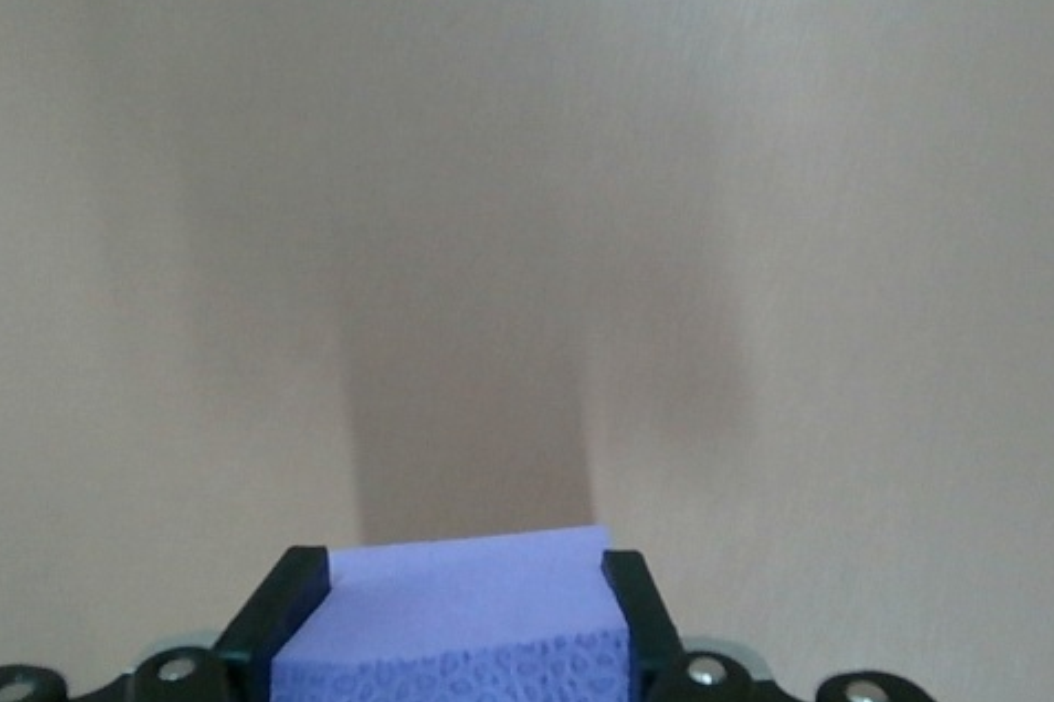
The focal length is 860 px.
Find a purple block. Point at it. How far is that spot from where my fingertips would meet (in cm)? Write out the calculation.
Where the fingertips would meet: at (463, 622), depth ≈ 16.4 cm
Purple block: at (454, 685), depth ≈ 12.3 cm
Ahead = object depth - fingertip depth = 12.3 - 16.4 = -4.1 cm
Right of the fingertips ≈ 0.1 cm
Down from the fingertips ≈ -0.7 cm
Distance = √(ahead² + right² + down²) = √((-4.1)² + 0.1² + (-0.7)²) = 4.2 cm
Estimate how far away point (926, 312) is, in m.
0.21
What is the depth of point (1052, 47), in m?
0.21
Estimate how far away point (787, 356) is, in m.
0.22
